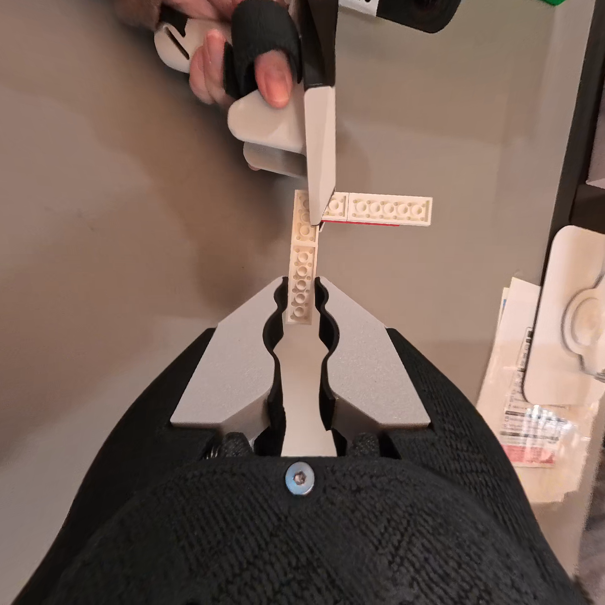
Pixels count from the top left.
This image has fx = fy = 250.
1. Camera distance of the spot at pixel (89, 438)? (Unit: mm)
Around 195 mm
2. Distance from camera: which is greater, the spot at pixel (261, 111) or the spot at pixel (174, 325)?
The spot at pixel (174, 325)
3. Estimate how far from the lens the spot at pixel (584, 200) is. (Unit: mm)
Around 315 mm
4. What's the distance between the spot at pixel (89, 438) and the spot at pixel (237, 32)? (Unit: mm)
Around 278 mm
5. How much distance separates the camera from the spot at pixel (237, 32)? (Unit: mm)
Around 121 mm
